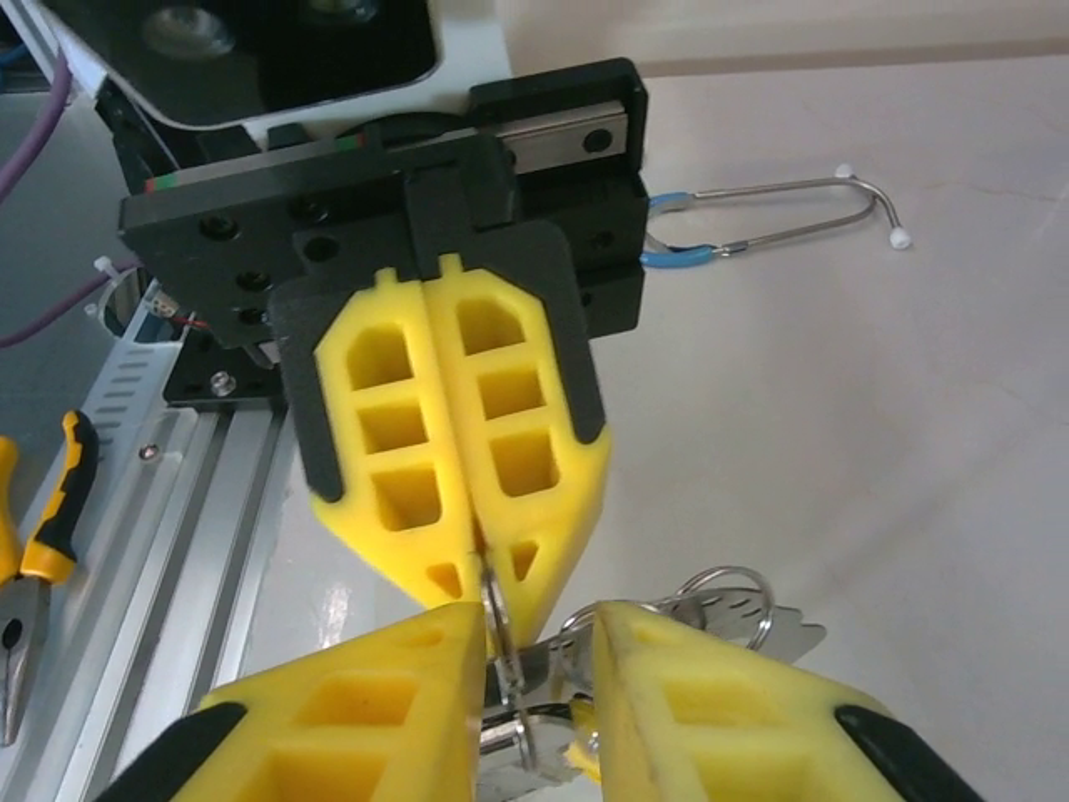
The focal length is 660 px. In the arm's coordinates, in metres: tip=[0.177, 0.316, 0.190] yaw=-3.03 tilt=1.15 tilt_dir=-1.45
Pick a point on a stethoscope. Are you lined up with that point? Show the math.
Stethoscope: pixel (689, 254)
Going straight down, the gripper lands at: (542, 661)
Error right in the image ~ 0.090 m
Error up in the image ~ 0.296 m
Image right, in the arm's axes = (cos(yaw), sin(yaw)) = (cos(-3.03), sin(-3.03)) = (-0.994, -0.111)
Image up, in the arm's axes = (-sin(yaw), cos(yaw)) = (0.111, -0.994)
Move = error right * image right + error up * image up = 0.090 * (-0.994, -0.111) + 0.296 * (0.111, -0.994) = (-0.057, -0.304) m
Target = tip + move = (0.177, 0.316) + (-0.057, -0.304) = (0.120, 0.012) m
Distance to move = sqrt((-0.057)**2 + (-0.304)**2) = 0.309 m
Lined up (within 0.02 m)? 0.309 >= 0.02, so no
